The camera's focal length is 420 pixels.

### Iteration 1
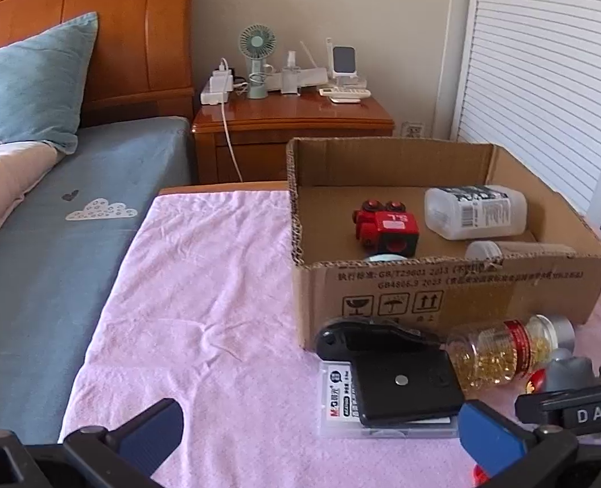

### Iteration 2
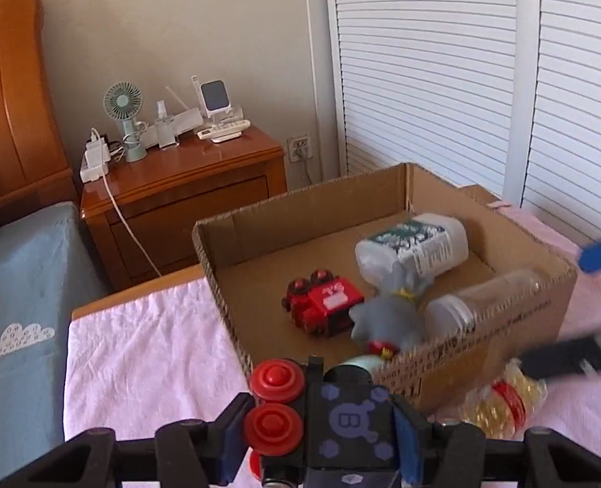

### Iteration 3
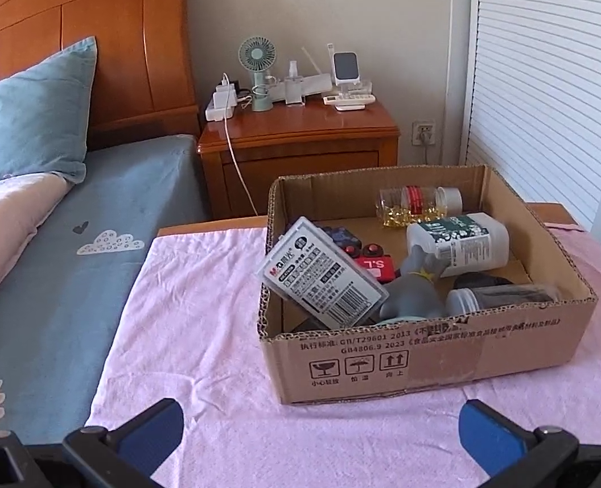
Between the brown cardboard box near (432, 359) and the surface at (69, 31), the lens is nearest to the brown cardboard box near (432, 359).
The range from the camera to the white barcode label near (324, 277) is 12.0 inches.
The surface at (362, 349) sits 10.6 inches from the camera.
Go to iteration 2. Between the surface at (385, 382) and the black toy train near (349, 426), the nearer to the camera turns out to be the black toy train near (349, 426).
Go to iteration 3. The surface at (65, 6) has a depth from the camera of 37.1 inches.
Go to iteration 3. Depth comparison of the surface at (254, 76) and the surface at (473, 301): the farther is the surface at (254, 76).
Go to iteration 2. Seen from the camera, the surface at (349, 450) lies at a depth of 4.6 inches.
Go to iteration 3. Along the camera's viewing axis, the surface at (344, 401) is 11.9 inches out.
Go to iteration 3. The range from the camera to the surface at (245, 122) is 41.3 inches.
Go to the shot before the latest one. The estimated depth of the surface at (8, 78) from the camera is 31.6 inches.
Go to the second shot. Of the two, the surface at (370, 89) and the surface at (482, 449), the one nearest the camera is the surface at (482, 449).
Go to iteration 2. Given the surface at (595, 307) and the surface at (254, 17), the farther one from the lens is the surface at (254, 17).
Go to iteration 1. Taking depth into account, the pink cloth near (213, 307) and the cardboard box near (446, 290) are 7.1 inches apart.
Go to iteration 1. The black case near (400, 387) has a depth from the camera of 9.6 inches.
